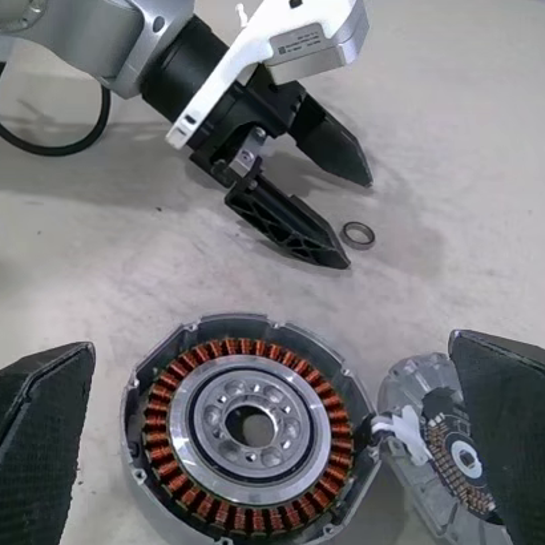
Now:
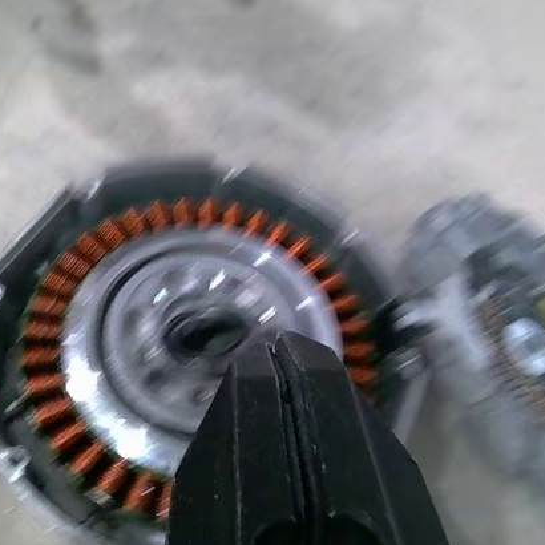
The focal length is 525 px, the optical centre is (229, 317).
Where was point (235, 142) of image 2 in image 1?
[281, 300]
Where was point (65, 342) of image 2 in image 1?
[169, 415]
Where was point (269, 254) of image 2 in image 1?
[293, 378]
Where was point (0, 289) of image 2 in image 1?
[137, 379]
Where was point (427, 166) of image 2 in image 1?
[413, 328]
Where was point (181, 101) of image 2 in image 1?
[247, 269]
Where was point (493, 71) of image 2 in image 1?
[471, 263]
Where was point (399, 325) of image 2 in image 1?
[374, 428]
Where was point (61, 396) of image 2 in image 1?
[165, 445]
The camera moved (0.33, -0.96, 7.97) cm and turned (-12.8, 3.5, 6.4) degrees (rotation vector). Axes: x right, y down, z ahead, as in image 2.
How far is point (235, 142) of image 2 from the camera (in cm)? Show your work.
In image 1: (281, 300)
Lens distortion: small
Without the rotation = (281, 300) rotated by (12.8, -3.5, -6.4) degrees = (241, 176)
Disparity in y = 176 − 142 = 34 px
Pixels from centre = 176 − 317 = -141 px
Depth = (focal length × move down − pixels from centre × move ahead) / disparity = (525 × (-0.96) − (-141) × 7.97) / 34 = (-504 − (-1123.77)) / 34 = 619.77 / 34 = 18.2 cm
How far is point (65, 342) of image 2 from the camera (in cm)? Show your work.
In image 1: (169, 415)
Lens distortion: small
Without the rotation = (169, 415) rotated by (12.8, -3.5, -6.4) degrees = (142, 305)
Disparity in x = 142 − 65 = 77 px
Pixels from centre = 142 − 229 = -87 px
Depth = (focal length × move right − pixels from centre × move ahead) / disparity = (525 × 0.33 − (-87) × 7.97) / 77 = (173.25 − (-693.39)) / 77 = 866.64 / 77 = 11.3 cm
